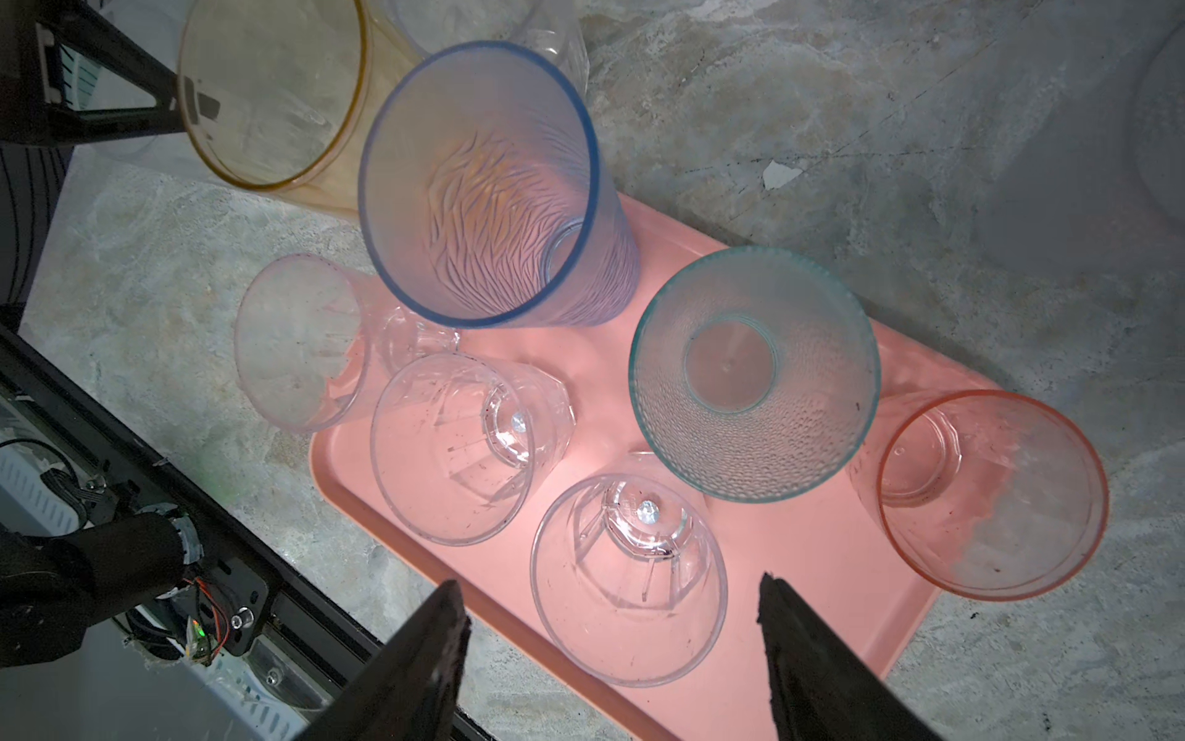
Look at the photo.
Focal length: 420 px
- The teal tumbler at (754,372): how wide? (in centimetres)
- Around 7.8 centimetres across.
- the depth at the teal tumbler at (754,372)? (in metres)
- The camera is 0.138 metres from the teal tumbler at (754,372).
